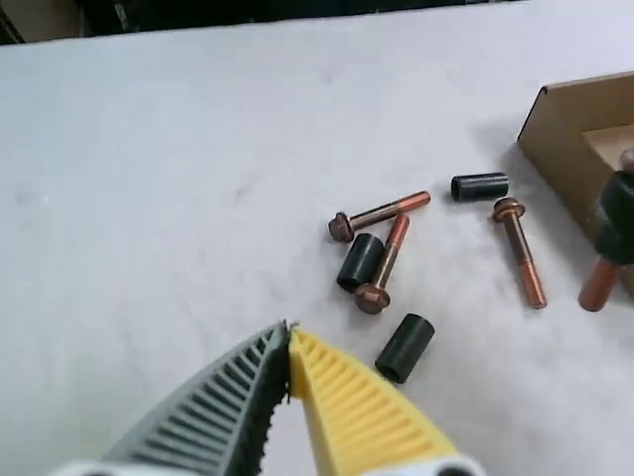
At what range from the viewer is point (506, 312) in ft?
0.879

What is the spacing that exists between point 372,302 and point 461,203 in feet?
0.347

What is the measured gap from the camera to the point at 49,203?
33.2 centimetres

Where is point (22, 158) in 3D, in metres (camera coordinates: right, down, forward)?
(-0.240, -0.065, 0.363)

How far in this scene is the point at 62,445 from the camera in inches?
9.22

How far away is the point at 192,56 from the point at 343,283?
11.52 inches

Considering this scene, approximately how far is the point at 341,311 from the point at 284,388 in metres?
0.156

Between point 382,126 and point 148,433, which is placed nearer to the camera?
point 148,433

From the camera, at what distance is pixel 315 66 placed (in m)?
0.413

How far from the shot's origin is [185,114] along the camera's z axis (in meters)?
0.385

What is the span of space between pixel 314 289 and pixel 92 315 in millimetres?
137

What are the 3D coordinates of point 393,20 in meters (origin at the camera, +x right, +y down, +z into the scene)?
(0.074, -0.218, 0.449)

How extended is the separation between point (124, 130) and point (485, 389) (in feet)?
1.094

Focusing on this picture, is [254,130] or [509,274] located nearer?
[509,274]

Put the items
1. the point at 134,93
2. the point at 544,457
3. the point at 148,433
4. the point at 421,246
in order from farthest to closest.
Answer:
the point at 134,93 → the point at 421,246 → the point at 544,457 → the point at 148,433

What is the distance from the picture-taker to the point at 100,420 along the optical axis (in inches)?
9.48

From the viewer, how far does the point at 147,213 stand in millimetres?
322

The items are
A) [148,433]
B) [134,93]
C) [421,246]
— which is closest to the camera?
[148,433]

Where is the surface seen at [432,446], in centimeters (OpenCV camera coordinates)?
(2.2, 4.0, 8.6)

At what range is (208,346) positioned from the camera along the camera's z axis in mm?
262

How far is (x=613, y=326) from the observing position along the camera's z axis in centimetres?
26.2

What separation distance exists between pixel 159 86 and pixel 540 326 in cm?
36.6

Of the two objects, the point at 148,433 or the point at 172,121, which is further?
the point at 172,121
